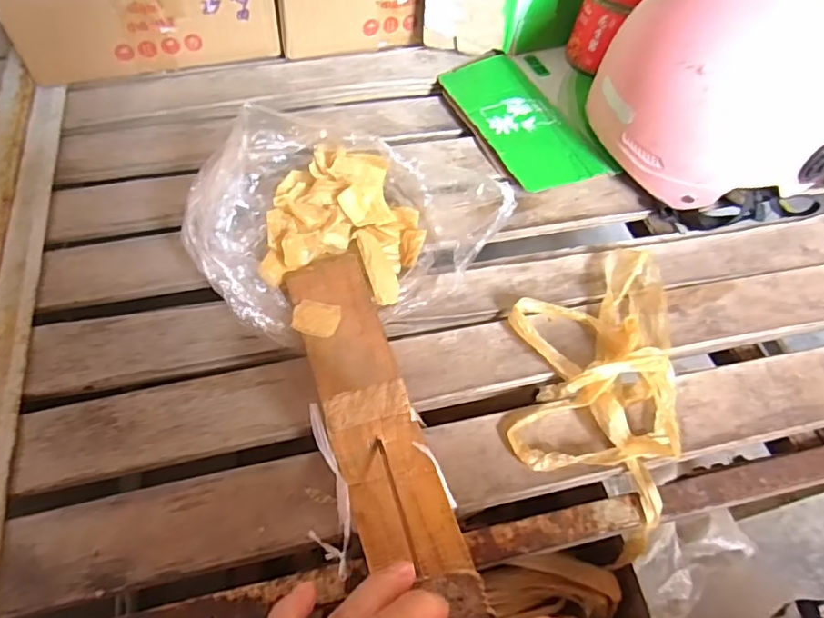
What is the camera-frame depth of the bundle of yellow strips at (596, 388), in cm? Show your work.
Edge pixels: (606, 253), (638, 557)
Real span across the line of sight ≈ 22.6 cm
Span in the image = sqrt((638 - 606)^2 + (557 - 253)^2) = 306 px
Focal length ≈ 560 px
Depth = focal length * real span / span in the image = 560 * 22.6 / 306 = 41.4 cm
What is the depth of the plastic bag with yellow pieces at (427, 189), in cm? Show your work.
Edge pixels: (193, 180), (460, 283)
Real span across the line of sight ≈ 23.4 cm
Span in the image = sqrt((460 - 193)^2 + (283 - 180)^2) = 286 px
Depth = focal length * real span / span in the image = 560 * 23.4 / 286 = 45.8 cm
